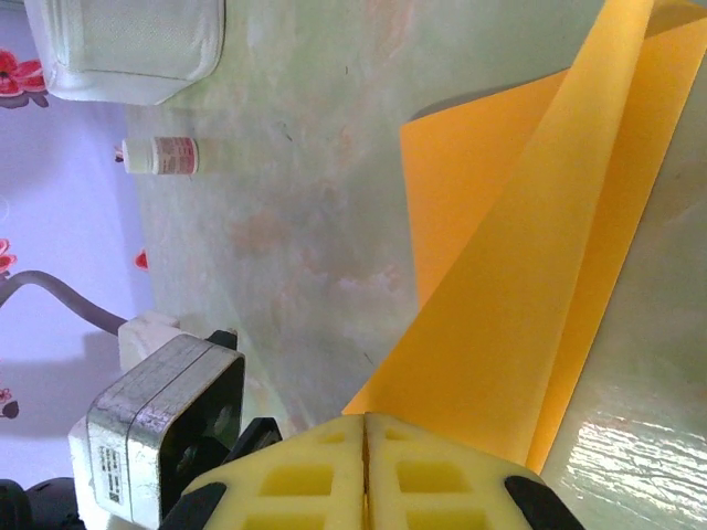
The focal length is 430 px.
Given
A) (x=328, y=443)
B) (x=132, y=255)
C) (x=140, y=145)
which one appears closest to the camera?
(x=328, y=443)

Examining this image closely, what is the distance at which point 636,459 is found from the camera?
95 millimetres

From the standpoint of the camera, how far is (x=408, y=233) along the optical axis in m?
0.149

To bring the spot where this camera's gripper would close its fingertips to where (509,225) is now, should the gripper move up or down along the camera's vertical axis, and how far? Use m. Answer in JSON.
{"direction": "up", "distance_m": 0.045}

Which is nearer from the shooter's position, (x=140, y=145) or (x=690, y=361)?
(x=690, y=361)

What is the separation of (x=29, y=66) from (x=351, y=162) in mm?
715

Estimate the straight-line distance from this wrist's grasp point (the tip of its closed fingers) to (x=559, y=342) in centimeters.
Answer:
5.1

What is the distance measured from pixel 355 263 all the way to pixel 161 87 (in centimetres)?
24.4

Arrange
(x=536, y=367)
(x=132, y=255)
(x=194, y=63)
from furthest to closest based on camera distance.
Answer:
(x=132, y=255) > (x=194, y=63) > (x=536, y=367)

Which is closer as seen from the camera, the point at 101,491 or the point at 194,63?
the point at 101,491

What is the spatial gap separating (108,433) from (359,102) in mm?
133

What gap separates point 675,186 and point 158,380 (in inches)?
5.19

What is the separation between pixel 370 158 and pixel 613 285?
9.5cm

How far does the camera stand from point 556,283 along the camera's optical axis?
0.094 metres

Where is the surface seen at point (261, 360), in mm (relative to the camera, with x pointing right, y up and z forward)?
(-63, -63, 286)

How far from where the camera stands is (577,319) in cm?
10.0

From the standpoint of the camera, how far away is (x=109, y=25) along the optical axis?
0.231 meters

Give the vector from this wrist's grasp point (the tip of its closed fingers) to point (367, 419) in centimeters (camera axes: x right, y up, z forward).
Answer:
(0.0, 0.6, -0.7)

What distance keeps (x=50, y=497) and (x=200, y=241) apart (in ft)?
0.716

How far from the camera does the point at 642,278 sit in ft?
0.295

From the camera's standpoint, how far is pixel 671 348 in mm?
87

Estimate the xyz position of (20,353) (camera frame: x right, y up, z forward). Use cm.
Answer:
(-48.2, -12.6, 61.0)

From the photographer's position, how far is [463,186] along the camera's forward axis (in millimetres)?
124

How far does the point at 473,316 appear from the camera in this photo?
97 millimetres

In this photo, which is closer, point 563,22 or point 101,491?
point 563,22

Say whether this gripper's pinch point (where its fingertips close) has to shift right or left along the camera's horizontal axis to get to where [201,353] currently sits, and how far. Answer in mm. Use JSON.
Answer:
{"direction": "left", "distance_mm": 50}

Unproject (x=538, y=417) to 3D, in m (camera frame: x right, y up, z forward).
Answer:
(0.047, -0.039, 0.111)
